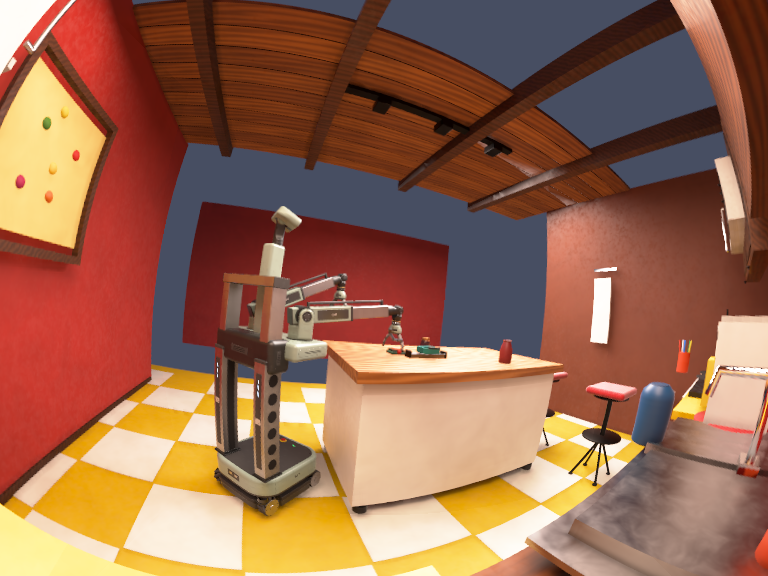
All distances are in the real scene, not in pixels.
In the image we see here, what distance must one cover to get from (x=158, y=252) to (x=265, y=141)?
183.2 centimetres

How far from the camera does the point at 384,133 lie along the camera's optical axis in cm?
265.4

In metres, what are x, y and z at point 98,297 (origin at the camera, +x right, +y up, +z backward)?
(-2.277, -0.076, -1.501)

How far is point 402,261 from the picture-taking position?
6780mm

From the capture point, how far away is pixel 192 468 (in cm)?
136.6

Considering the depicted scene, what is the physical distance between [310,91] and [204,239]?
4.452 m

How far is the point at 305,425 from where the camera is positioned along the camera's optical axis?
2.533m

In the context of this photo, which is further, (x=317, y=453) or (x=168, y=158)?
(x=168, y=158)

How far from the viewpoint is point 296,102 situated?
217.7 centimetres

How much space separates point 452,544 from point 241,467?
122.0 centimetres

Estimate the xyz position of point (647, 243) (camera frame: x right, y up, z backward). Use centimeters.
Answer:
(309.2, 52.2, -236.6)

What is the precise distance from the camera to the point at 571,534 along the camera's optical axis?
0.850ft

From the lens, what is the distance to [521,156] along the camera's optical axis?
2.643 m

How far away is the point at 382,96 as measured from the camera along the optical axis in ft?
6.578

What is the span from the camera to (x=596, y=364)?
2882 millimetres

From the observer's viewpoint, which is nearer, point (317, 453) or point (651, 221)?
point (317, 453)

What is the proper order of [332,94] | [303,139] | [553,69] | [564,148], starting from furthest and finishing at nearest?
[303,139], [564,148], [332,94], [553,69]

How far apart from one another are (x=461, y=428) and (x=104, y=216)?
117.95 inches

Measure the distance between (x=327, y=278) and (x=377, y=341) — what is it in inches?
185.78

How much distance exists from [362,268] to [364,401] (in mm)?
5169

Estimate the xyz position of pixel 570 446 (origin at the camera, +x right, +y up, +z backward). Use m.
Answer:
(1.890, -1.606, -2.194)

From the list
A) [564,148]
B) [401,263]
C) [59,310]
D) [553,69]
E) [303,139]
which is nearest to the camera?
[59,310]

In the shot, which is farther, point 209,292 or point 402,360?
point 209,292
